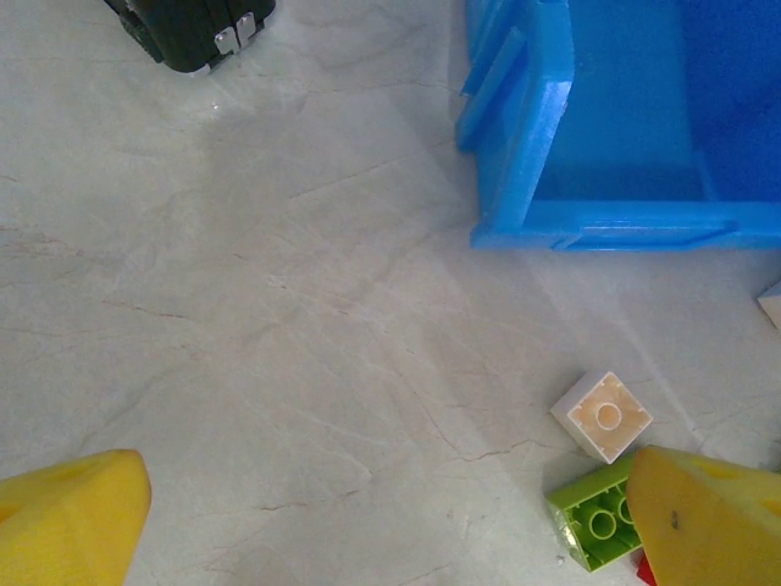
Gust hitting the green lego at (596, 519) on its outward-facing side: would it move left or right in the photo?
left

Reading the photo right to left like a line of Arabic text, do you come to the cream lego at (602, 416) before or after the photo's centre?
before

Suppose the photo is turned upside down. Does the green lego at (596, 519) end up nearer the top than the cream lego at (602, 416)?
yes

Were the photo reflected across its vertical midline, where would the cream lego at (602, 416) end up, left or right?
left

